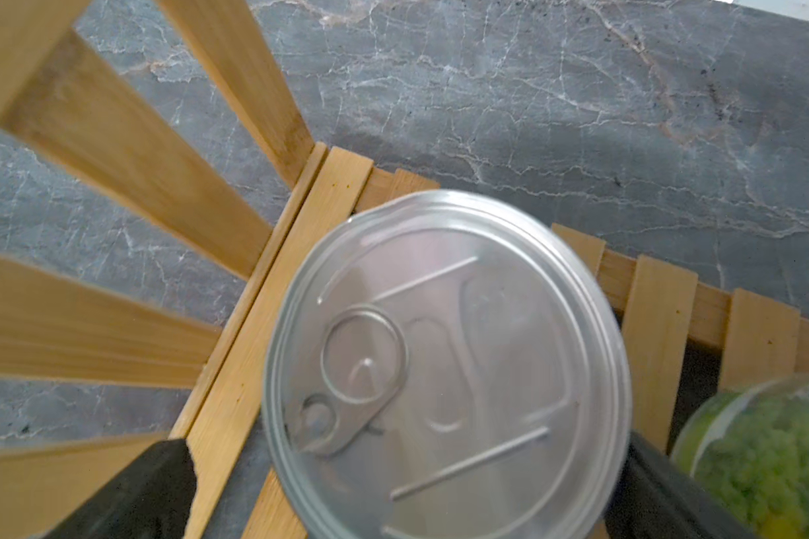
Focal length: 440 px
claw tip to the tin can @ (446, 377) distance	0.022 m.
